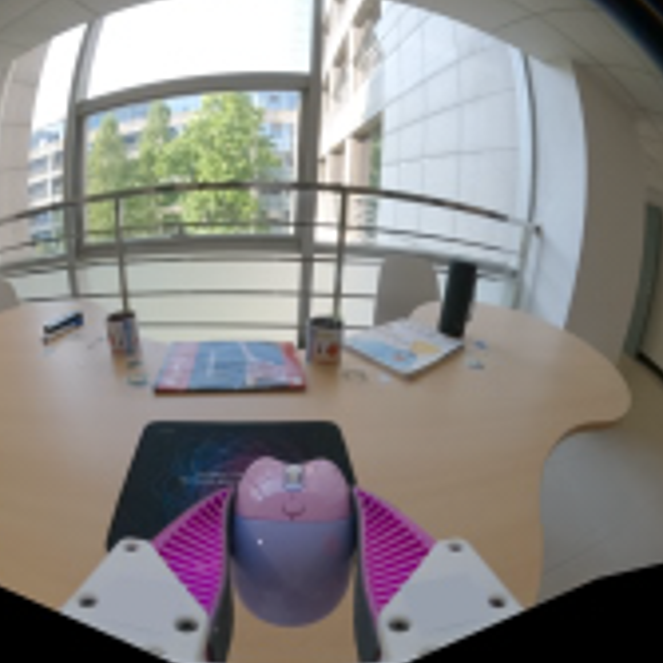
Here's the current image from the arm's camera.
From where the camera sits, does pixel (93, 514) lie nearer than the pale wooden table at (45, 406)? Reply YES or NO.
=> YES
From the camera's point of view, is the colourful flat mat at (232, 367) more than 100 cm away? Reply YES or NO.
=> NO
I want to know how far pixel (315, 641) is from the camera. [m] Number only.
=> 0.216
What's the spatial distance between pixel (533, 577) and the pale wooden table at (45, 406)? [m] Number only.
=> 0.803
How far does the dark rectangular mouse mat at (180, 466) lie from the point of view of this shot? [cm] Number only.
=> 40.2
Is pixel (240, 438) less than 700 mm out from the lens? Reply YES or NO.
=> YES
